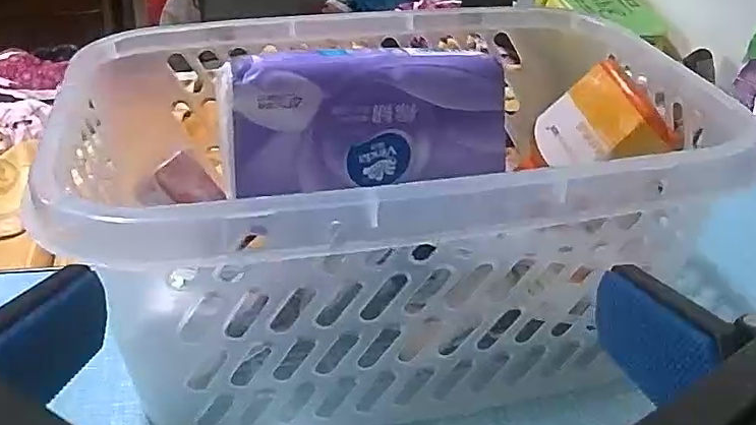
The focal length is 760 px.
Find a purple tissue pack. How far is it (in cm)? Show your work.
Location: (365, 126)
Edge pixels: (232, 127), (504, 104)
Size in pixels = √((504 - 232)² + (127 - 104)²) = 273 px
Physical size ≈ 11.4 cm
Distance = focal length · physical size / size in pixels = 760 · 11.4 / 273 = 31.7 cm
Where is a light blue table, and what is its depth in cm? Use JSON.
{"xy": [747, 253], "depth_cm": 39.9}
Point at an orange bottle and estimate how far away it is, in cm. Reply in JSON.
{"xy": [604, 113], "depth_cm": 32.1}
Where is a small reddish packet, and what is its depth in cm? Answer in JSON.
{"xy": [177, 177], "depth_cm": 34.4}
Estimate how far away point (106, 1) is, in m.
2.36
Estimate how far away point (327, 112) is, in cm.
30.3
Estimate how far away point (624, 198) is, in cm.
24.5
